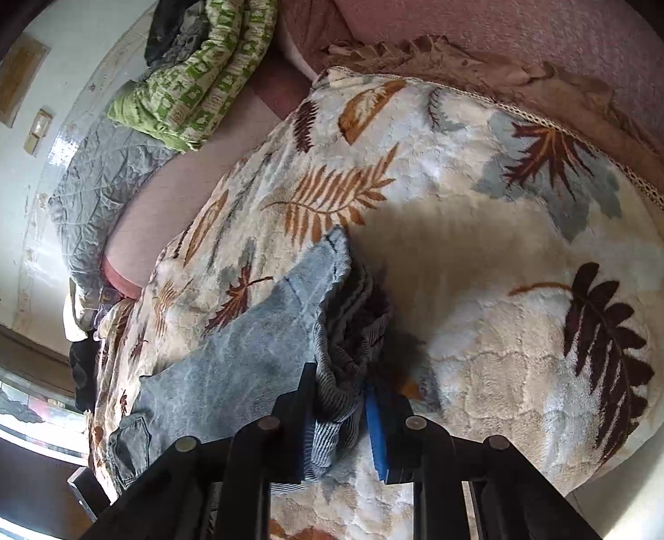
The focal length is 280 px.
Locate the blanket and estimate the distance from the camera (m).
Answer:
[489, 250], 0.159 m

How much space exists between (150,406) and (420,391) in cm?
41.6

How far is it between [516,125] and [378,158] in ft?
0.498

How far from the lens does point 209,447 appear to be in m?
0.066

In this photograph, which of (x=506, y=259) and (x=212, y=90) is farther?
(x=212, y=90)

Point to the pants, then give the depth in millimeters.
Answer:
(253, 354), 233 millimeters

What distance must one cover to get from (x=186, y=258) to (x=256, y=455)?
0.515 m

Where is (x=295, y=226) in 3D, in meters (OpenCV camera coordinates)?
(-0.042, -0.050, 0.310)

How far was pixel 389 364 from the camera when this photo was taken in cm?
16.4

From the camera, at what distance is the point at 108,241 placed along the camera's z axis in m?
0.617

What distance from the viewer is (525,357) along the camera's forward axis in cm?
11.7

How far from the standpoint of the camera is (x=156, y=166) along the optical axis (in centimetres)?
54.1

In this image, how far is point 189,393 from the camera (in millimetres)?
265

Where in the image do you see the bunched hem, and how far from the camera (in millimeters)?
[351, 322], 151 millimeters

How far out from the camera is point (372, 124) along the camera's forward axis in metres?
0.322

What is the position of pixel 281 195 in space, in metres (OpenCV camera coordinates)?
(-0.066, -0.099, 0.349)

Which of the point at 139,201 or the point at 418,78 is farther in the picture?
the point at 139,201

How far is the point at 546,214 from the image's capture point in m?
0.141

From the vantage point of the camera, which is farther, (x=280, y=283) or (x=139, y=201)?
(x=139, y=201)

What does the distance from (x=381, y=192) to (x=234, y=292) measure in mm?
209
